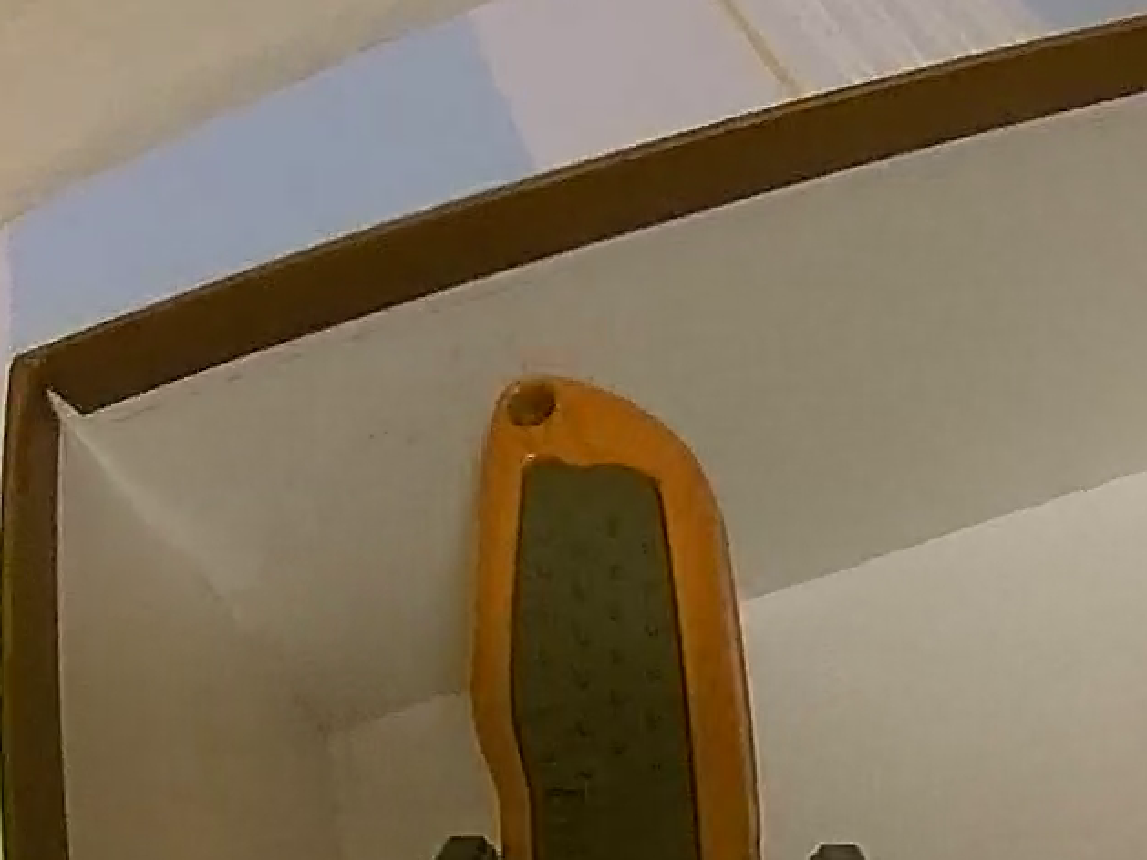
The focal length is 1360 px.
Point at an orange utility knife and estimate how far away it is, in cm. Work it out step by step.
Pixel: (608, 655)
Opposite edges: (502, 823), (755, 799)
Size in the image = sqrt((755 - 502)^2 + (823 - 799)^2) = 254 px
Real size: about 2.9 cm
Depth = focal length * real size / size in the image = 1360 * 2.9 / 254 = 15.5 cm
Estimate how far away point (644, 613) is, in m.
0.161
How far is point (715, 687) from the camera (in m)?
0.158
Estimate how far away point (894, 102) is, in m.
0.167
